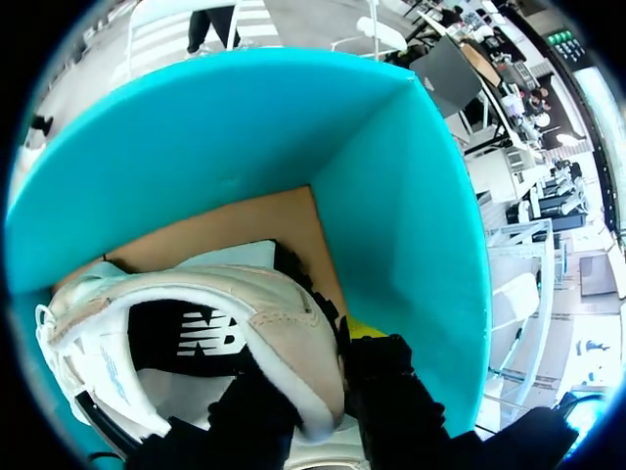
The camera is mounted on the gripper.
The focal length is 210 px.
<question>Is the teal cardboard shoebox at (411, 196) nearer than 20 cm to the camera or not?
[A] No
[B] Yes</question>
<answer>[B]</answer>
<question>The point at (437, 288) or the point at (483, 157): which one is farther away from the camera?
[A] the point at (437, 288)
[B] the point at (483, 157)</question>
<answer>[B]</answer>
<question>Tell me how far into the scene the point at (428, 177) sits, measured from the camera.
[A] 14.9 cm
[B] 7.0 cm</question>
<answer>[B]</answer>
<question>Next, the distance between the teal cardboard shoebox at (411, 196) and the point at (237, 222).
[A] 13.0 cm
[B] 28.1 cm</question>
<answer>[A]</answer>
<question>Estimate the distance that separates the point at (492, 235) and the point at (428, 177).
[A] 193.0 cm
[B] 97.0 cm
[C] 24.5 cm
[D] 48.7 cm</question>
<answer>[A]</answer>
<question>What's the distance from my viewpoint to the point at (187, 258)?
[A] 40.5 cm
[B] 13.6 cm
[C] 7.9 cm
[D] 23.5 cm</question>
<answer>[B]</answer>
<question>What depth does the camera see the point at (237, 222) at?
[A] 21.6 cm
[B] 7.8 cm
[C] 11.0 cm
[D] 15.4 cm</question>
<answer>[D]</answer>
